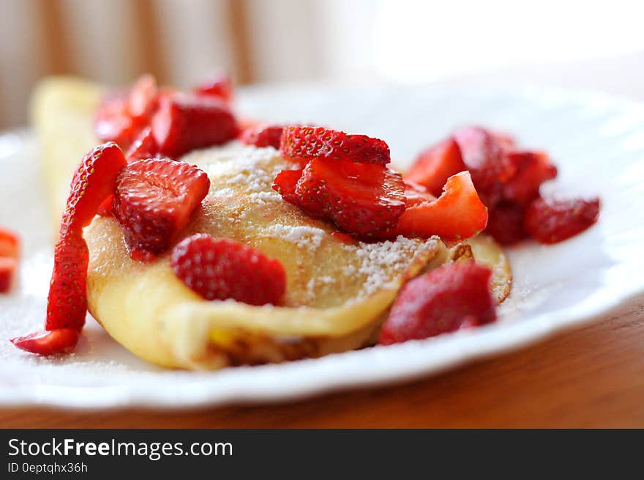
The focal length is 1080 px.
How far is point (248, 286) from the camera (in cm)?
28.5
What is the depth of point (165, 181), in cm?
30.8
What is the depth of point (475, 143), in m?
0.367
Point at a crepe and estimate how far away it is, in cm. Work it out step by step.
Location: (241, 214)
Endpoints: (47, 188), (501, 294)
Apparent span = sqrt((501 - 47)**2 + (294 - 188)**2) = 466 px
Actual span ~ 13.0 cm
Depth = focal length * actual span / apparent span = 1080 * 13.0 / 466 = 30.1 cm
